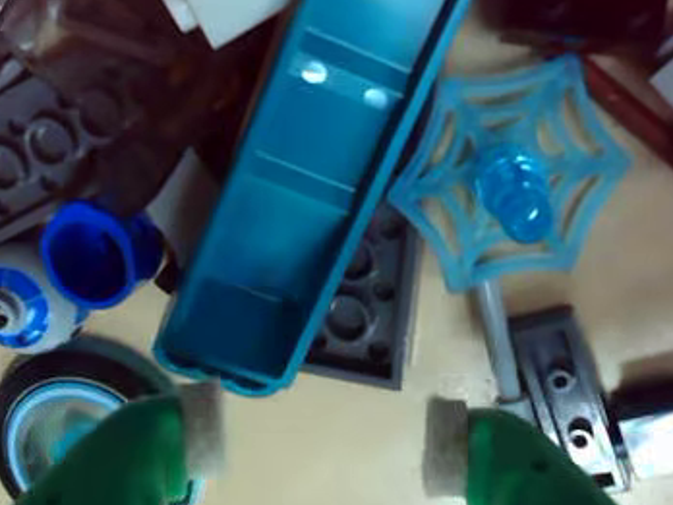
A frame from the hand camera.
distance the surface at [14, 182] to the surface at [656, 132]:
153 millimetres
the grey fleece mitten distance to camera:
not visible
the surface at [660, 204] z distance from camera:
162 millimetres
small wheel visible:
true
